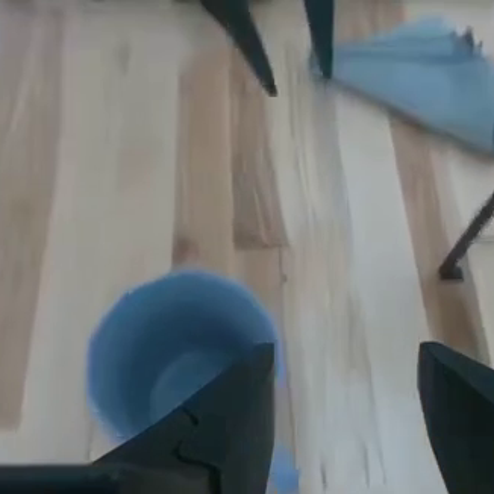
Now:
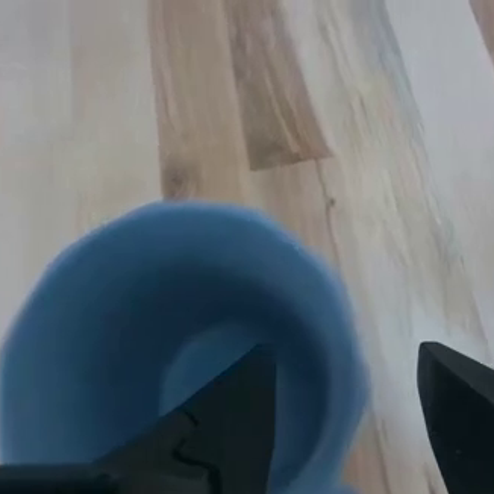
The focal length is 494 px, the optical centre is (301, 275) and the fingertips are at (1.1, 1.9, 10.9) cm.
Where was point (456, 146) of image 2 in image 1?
[372, 251]
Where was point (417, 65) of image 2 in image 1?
[354, 193]
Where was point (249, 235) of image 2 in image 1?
[233, 296]
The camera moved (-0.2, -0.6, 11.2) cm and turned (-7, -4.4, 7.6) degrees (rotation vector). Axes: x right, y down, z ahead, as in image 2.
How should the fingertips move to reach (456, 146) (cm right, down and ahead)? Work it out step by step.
In image 1: (372, 251)
Lens distortion: small
Without the rotation = (372, 251) rotated by (7, 4.4, -7.6) degrees = (405, 177)
Parallax in x = 405 − 456 = -51 px
Pixels from centre = 405 − 301 = 104 px
Depth = (focal length × move right − pixels from centre × move ahead) / parallax = (494 × (-0.2) − 104 × 11.2) / (-51) = (-98.8 − 1164.8) / (-51) = -1263.6 / (-51) = 24.8 cm
Right of the camera = (x − centre x) × depth / focal length = (456 − 301) × 24.8 / 494 = 7.8 cm
Down from the camera = (y − centre y) × depth / focal length = (146 − 275) × 24.8 / 494 = -6.5 cm
Offset = (right, down, depth) − fingertips = (7.8, -6.5, 24.8) − (1.1, 1.9, 10.9) = (6.7, -8.4, 13.9) cm
Between the fingers? no
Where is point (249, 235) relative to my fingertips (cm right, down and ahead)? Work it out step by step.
In image 1: (233, 296)
Lens distortion: small, but there's too little parallax to triangulate reliably
Depth by eye ≈ 13.1 cm
Right of the camera = (x − centre x) × depth / focal length = (249 − 301) × 13.1 / 494 = -1.4 cm
Down from the camera = (y − centre y) × depth / focal length = (235 − 275) × 13.1 / 494 = -1.1 cm
Offset = (right, down, depth) − fingertips = (-1.4, -1.1, 13.1) − (1.1, 1.9, 10.9) = (-2.5, -3.0, 2.2) cm
Between the fingers? no
